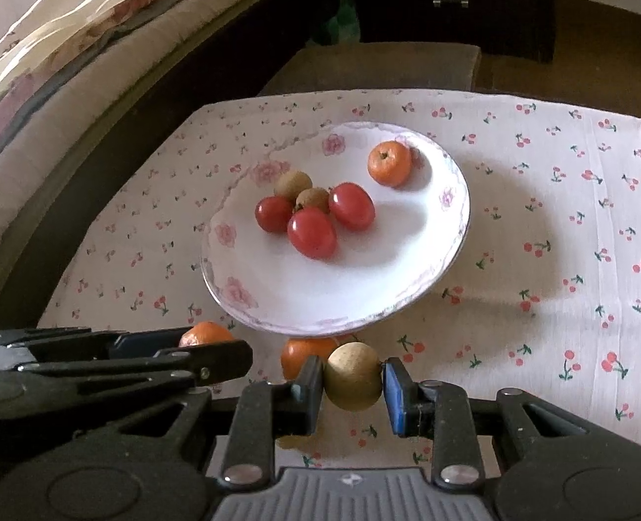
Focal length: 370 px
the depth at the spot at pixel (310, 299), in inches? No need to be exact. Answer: Approximately 9 inches.
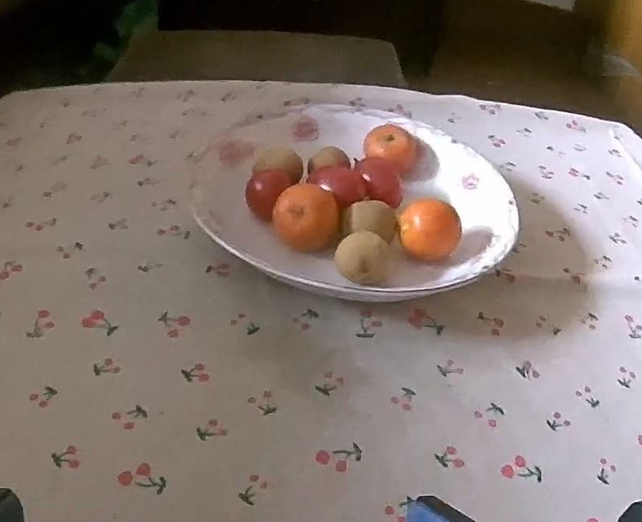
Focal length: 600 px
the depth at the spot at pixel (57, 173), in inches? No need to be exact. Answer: Approximately 15 inches.
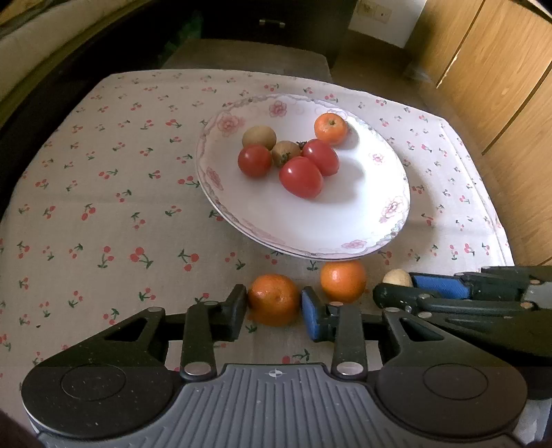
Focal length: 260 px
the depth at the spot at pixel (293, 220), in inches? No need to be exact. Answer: Approximately 8 inches.
